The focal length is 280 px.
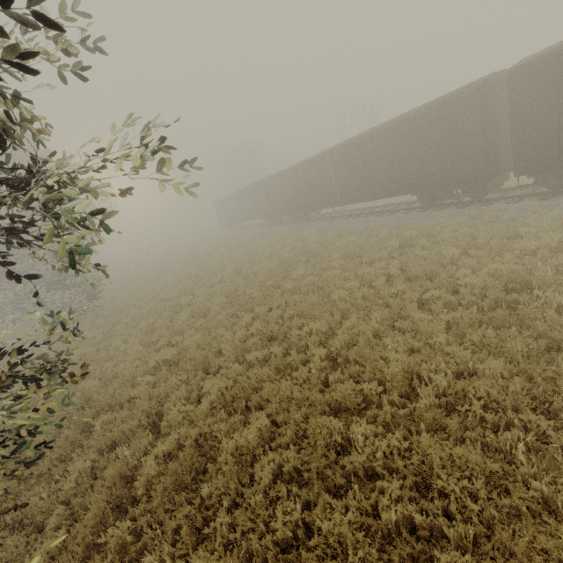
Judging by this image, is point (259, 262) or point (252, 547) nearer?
point (252, 547)

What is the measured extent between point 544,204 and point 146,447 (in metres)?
15.0

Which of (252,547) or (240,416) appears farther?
(240,416)

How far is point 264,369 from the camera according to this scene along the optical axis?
22.1 feet

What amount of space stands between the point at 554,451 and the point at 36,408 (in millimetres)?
8251

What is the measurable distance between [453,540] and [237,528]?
8.63 ft

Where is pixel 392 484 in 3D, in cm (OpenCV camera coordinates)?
(149, 272, 377)

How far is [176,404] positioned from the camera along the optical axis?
22.8ft

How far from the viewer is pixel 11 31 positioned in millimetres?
3316

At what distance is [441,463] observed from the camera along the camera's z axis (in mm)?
3701

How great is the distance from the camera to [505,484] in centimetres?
339

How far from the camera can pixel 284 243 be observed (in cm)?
2152

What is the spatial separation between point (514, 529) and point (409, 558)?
1.32 m

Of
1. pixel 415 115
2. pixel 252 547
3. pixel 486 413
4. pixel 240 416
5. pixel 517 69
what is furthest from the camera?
pixel 415 115

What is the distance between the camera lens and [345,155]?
17359 millimetres

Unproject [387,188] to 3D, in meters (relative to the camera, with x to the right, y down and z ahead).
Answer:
(5.99, -5.25, 15.91)

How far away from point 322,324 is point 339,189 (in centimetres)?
1377

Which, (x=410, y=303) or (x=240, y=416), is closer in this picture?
(x=240, y=416)

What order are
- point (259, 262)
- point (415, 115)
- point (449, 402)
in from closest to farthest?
1. point (449, 402)
2. point (415, 115)
3. point (259, 262)

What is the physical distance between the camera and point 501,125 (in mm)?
11781

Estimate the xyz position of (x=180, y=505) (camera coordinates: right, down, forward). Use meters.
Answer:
(-1.71, 3.81, 4.79)

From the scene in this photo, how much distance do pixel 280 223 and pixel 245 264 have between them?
12.7m
